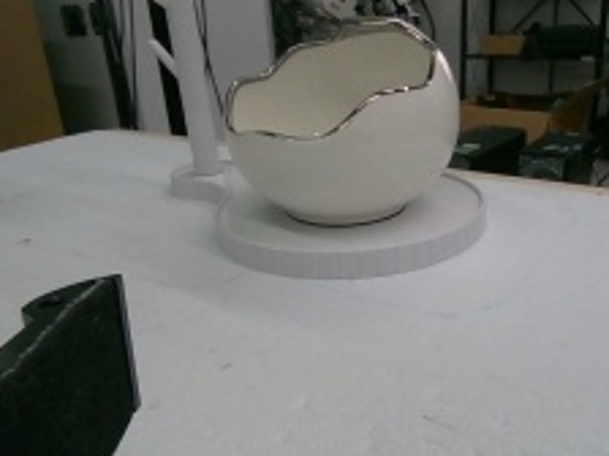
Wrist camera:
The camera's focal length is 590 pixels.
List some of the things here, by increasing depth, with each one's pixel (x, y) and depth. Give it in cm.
- white ceramic bowl: [360, 123], 27.8 cm
- white round stand: [441, 223], 32.2 cm
- white round stand: [186, 183], 44.6 cm
- cardboard box: [536, 115], 223.8 cm
- cardboard box: [490, 44], 282.5 cm

